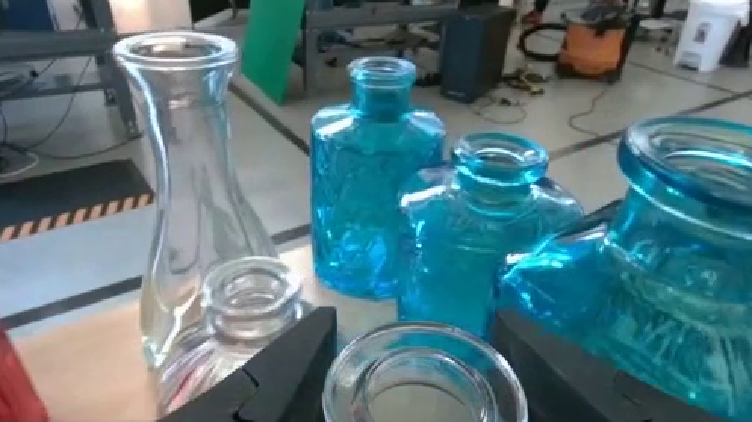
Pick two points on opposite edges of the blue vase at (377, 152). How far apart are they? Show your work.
Actual size ≈ 11.2 cm
Edges: (371, 297), (381, 58)
Size in pixels = √((381 - 371)² + (297 - 58)²) = 239 px
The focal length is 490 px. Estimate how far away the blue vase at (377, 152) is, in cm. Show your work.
Distance = focal length · actual size / size in pixels = 490 · 11.2 / 239 = 23.0 cm
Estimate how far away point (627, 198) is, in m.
0.11
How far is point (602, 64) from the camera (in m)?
4.17
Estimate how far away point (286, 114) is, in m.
3.16
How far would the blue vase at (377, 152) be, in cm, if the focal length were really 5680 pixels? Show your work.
Distance = focal length · actual size / size in pixels = 5680 · 11.2 / 239 = 266.2 cm
